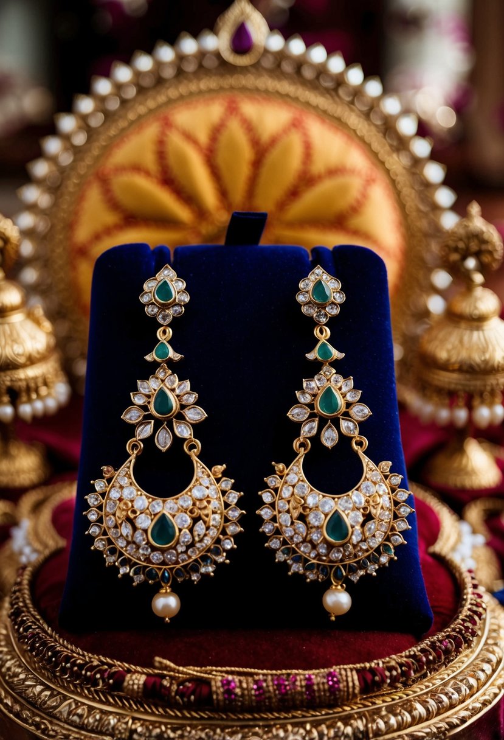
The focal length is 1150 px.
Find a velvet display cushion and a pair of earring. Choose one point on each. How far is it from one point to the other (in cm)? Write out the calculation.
Velvet display cushion: at (238, 426), depth ≈ 29.6 cm
Pair of earring: at (214, 496), depth ≈ 29.0 cm
Difference in the image plane ≈ 1.8 cm
Depth difference = 29.6 − 29.0 = 0.6 cm
Distance = √(difference in the image plane² + depth difference²) = √(1.8² + 0.6²) = 1.9 cm
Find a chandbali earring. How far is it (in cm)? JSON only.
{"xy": [143, 513], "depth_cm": 28.9}
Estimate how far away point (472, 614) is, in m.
0.30
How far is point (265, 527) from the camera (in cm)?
29.0
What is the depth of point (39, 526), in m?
0.37
